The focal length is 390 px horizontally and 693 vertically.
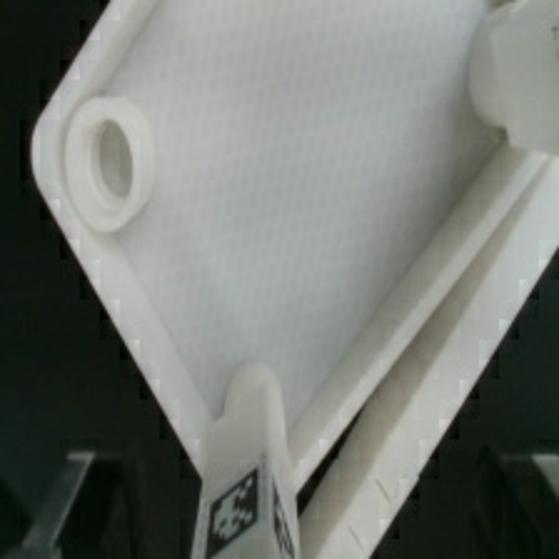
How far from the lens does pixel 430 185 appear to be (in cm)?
20.3

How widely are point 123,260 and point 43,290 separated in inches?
1.86

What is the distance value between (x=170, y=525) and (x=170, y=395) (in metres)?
0.066

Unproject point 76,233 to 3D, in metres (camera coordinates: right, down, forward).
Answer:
(-0.093, -0.010, 0.177)

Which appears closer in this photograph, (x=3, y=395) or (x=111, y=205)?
(x=111, y=205)

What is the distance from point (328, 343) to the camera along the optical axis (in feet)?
0.702

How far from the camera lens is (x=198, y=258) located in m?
0.206

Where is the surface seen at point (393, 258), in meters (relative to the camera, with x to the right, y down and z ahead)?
(0.058, -0.005, 0.208)

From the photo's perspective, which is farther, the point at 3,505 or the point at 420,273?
the point at 3,505

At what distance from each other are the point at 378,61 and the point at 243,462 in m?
0.125

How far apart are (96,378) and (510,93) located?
21.7 cm

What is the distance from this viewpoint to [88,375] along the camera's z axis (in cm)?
21.7

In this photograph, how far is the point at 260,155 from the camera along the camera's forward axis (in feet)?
0.654

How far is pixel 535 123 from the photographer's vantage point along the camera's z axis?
5.96 inches

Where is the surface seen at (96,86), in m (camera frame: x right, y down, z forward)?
(-0.084, -0.048, 0.179)

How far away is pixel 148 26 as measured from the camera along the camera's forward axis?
18.9cm

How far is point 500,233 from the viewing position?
18.7 centimetres

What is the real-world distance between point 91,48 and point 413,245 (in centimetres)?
16.1

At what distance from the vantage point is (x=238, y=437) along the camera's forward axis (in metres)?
0.173

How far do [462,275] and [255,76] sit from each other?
117mm

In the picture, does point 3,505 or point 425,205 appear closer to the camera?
point 425,205
